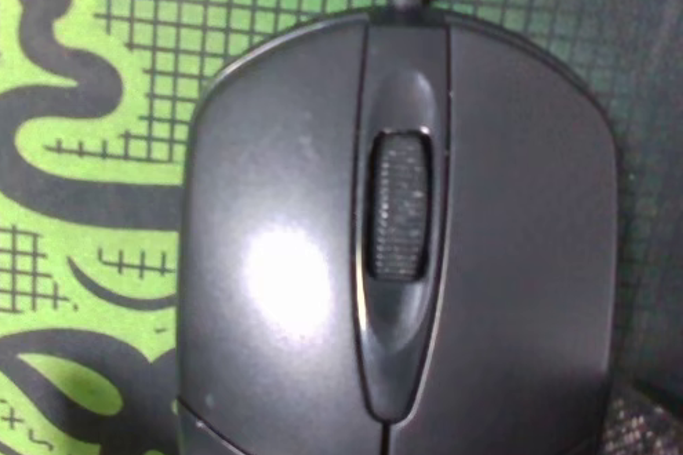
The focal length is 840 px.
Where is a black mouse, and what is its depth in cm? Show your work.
Position in the image: (393, 276)
Opposite edges: (180, 286), (613, 286)
Size in the image = 613 − 180 = 433 px
Physical size ≈ 5.8 cm
Distance from the camera = focal length × physical size ÷ size in the image = 840 × 5.8 ÷ 433 = 11.3 cm
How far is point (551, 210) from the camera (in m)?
0.109
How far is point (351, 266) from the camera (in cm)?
10.8
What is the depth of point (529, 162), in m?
0.109
